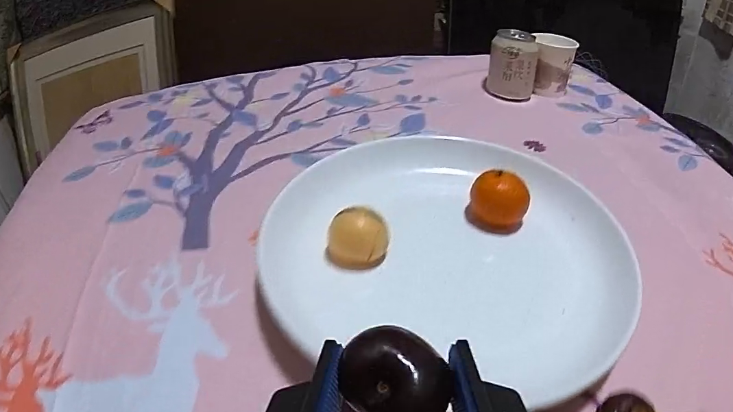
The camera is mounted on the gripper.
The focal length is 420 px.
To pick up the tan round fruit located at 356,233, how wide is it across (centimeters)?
4.0 cm
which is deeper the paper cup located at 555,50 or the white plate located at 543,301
the paper cup
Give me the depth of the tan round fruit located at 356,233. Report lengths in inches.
10.6 in
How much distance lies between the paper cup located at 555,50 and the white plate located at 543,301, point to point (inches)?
15.9 in
